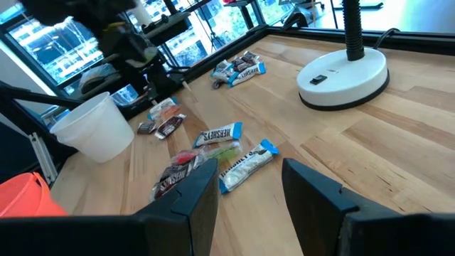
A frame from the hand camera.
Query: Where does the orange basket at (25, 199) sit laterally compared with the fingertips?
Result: left 258 mm
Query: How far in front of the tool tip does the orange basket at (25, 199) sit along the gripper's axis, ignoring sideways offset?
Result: 130 mm
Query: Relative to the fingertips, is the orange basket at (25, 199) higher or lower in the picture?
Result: lower
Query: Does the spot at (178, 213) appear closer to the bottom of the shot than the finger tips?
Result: yes
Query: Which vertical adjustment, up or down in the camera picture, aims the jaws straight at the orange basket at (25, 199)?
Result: down
